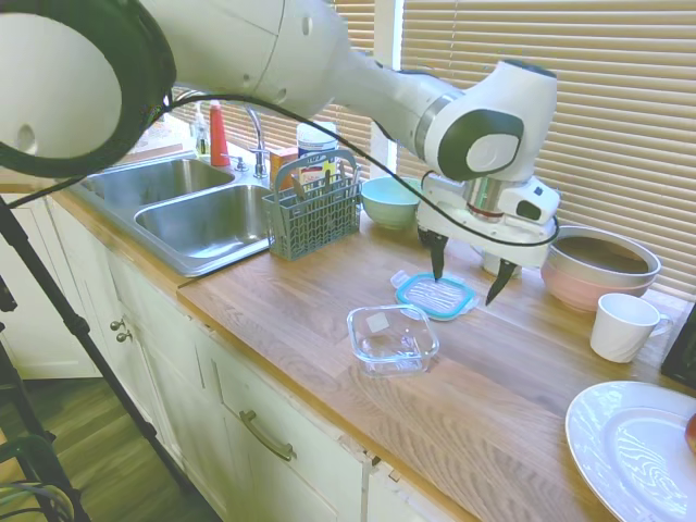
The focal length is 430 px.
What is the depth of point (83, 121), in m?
0.227
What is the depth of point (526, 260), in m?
0.594
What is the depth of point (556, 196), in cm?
55.8
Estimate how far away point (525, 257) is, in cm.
59.2
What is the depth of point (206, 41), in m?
0.295
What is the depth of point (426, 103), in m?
0.487
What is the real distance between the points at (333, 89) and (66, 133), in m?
0.207
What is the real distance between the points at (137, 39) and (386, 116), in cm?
34.2
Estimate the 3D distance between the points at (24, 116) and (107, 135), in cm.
3.7
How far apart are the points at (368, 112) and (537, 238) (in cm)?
27.6
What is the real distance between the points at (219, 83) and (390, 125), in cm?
26.4
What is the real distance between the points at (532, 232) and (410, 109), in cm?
23.2
